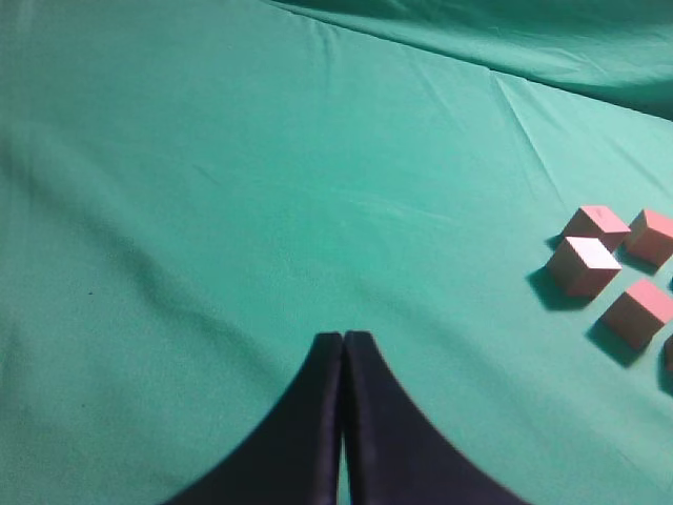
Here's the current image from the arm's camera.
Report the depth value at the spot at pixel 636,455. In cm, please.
27.6 centimetres
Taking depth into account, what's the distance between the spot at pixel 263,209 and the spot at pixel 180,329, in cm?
11.8 centimetres
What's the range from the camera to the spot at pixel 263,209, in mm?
361 millimetres
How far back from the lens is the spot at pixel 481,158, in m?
0.489 metres
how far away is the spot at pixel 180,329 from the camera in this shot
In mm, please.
268 millimetres
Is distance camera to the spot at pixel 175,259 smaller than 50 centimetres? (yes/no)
yes
